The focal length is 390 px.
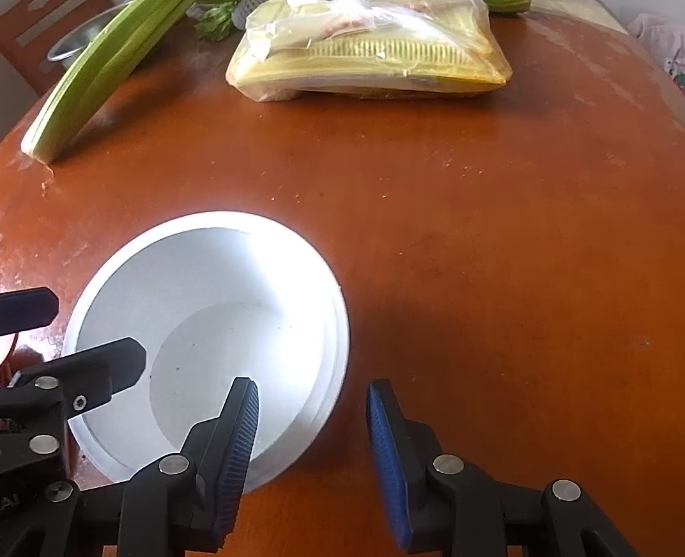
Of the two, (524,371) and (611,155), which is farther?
(611,155)

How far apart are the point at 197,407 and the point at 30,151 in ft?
0.967

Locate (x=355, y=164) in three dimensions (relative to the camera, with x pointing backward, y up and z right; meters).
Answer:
(-0.240, 0.071, 0.009)

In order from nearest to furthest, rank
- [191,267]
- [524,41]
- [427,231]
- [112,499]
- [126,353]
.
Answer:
[112,499] → [126,353] → [191,267] → [427,231] → [524,41]

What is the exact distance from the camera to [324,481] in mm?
144

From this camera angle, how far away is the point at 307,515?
137 mm

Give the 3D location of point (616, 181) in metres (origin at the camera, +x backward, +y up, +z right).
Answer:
(-0.222, 0.068, 0.193)

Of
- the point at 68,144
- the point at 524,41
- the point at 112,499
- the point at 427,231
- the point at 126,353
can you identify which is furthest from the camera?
the point at 524,41

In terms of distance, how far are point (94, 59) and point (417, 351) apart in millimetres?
348

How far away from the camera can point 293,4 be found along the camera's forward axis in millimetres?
277

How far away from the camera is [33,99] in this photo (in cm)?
89.0

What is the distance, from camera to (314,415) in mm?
107

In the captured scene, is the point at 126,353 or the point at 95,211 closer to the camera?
the point at 126,353

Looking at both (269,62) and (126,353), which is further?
(269,62)

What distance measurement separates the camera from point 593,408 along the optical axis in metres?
0.148

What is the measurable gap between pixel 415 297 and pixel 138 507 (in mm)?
152

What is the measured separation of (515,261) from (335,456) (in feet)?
0.431

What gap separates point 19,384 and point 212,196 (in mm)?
175

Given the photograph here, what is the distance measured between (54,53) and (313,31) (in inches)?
13.81

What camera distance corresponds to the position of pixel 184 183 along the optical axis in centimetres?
24.5

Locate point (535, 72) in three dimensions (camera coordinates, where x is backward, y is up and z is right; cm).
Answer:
(-30.0, 19.1, 18.2)

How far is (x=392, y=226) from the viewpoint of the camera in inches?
8.30

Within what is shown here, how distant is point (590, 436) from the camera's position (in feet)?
0.467
